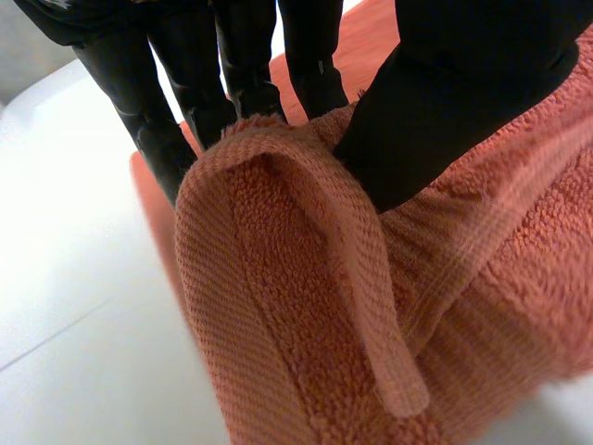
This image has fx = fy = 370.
pixel (x=101, y=274) camera distance: 18 cm
est. distance pixel (x=78, y=169) to pixel (x=113, y=313): 17 cm
farther target (pixel (x=78, y=169), pixel (x=152, y=400)): Pixel (x=78, y=169)
which nearer pixel (x=117, y=165) or pixel (x=113, y=313): Pixel (x=113, y=313)
camera range to pixel (x=17, y=104): 51 cm
point-to-point distance pixel (x=117, y=165)–pixel (x=101, y=274): 10 cm
distance between pixel (x=81, y=406) and pixel (x=152, y=400): 3 cm
distance camera to pixel (x=81, y=406): 13 cm
